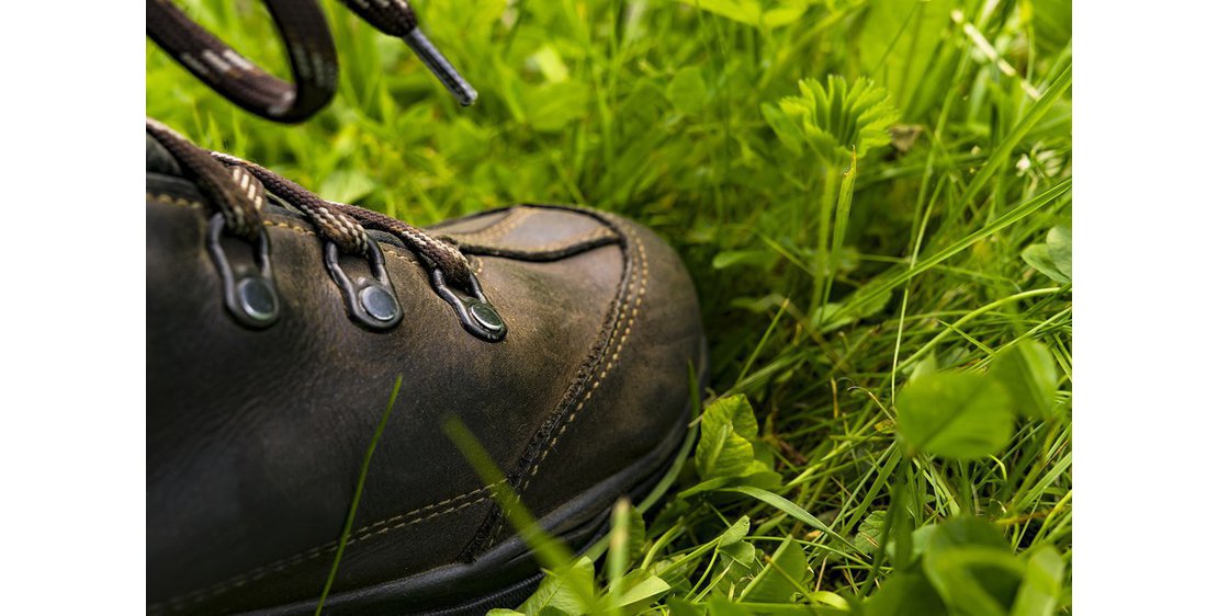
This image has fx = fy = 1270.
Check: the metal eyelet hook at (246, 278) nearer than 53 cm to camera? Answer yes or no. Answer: Yes
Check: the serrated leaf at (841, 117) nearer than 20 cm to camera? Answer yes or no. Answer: No
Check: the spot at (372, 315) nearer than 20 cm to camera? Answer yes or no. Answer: No
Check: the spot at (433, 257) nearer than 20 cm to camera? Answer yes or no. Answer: No
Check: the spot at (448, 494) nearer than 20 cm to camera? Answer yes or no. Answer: No
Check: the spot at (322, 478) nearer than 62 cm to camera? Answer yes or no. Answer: Yes
